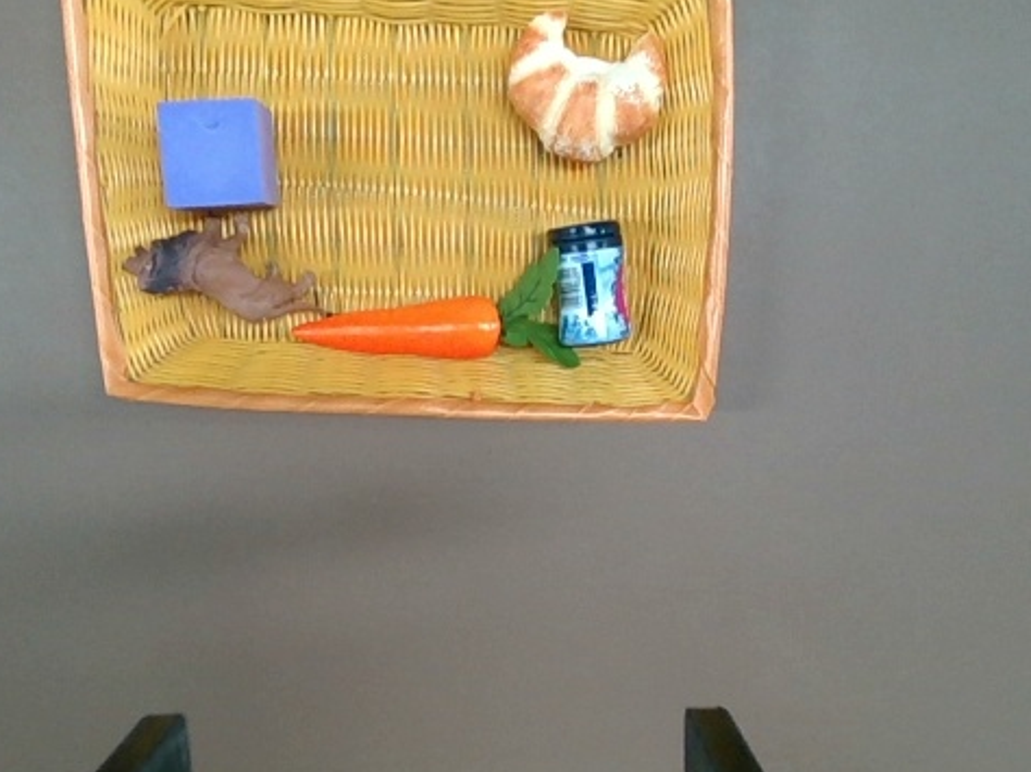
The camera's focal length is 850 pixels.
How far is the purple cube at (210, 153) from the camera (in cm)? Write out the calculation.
True span ~ 6.6 cm
Edges: (161, 156), (272, 150)
Apparent span = sqrt((272 - 161)**2 + (156 - 150)**2) = 111 px
Distance from the camera = focal length * true span / apparent span = 850 * 6.6 / 111 = 50.5 cm
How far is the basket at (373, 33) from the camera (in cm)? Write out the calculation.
True span ~ 39.4 cm
Edges: (80, 160), (730, 181)
Apparent span = sqrt((730 - 80)**2 + (181 - 160)**2) = 650 px
Distance from the camera = focal length * true span / apparent span = 850 * 39.4 / 650 = 51.5 cm
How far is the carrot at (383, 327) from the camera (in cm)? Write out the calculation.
True span ~ 14.0 cm
Edges: (296, 327), (501, 327)
Apparent span = 501 - 296 = 205 px
Distance from the camera = focal length * true span / apparent span = 850 * 14.0 / 205 = 58.0 cm
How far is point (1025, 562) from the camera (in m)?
0.630
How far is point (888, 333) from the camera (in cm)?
59.6
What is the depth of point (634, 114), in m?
0.521
